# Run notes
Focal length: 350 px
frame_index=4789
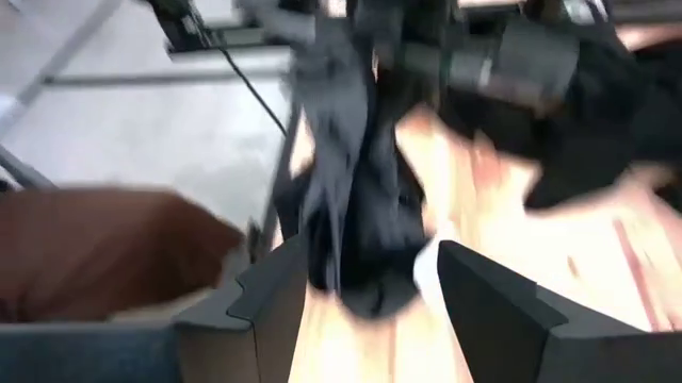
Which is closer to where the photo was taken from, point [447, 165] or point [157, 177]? Point [447, 165].
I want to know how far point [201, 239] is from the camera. Around 71.2 centimetres.
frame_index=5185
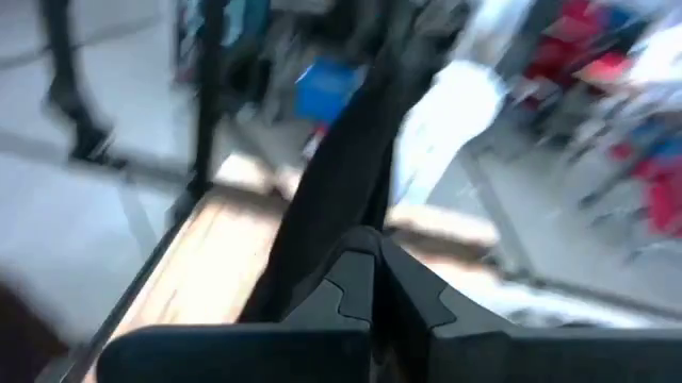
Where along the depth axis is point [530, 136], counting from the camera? Around 428.8 centimetres.
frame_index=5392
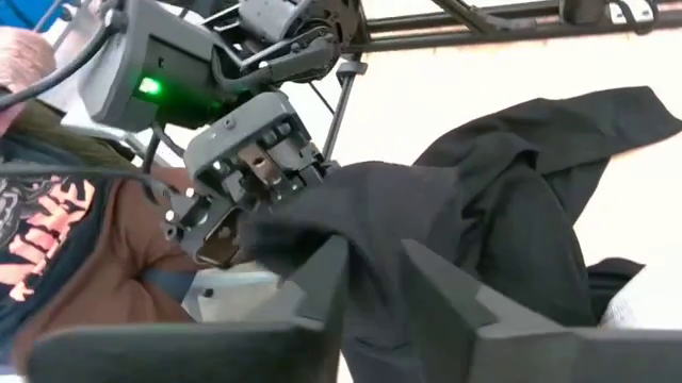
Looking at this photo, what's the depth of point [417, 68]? Around 61.3 centimetres.
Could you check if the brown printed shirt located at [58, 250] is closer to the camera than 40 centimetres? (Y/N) N.
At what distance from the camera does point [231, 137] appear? Around 16.0 centimetres.
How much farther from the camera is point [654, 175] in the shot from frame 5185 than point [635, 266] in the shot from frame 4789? 239.3 centimetres.
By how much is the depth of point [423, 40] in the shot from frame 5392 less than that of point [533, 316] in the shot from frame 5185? 13.5 centimetres.
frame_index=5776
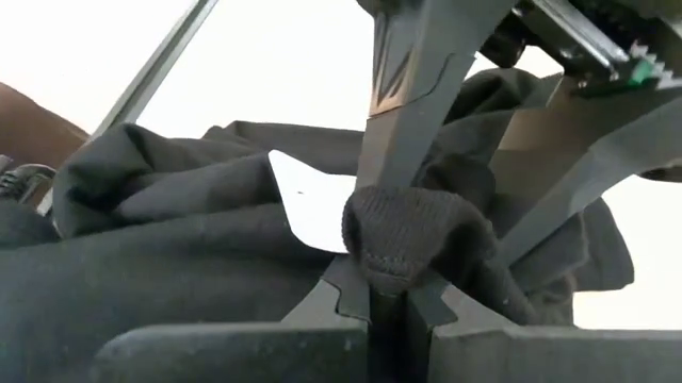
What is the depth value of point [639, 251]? Around 23.7 centimetres.
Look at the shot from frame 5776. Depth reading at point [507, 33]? Around 10.6 centimetres.
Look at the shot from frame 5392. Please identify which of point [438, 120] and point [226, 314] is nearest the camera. Point [438, 120].
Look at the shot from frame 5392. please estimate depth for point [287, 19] Around 21.5 centimetres.
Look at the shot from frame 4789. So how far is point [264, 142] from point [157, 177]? Around 48.7 centimetres.
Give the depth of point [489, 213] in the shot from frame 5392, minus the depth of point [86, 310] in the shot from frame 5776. 26.6 centimetres.
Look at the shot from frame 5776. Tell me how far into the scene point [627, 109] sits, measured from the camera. Around 9.5 centimetres.
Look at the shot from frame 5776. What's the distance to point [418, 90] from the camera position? Around 8.3 centimetres.
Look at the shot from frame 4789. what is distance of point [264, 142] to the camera Around 151.6 centimetres.
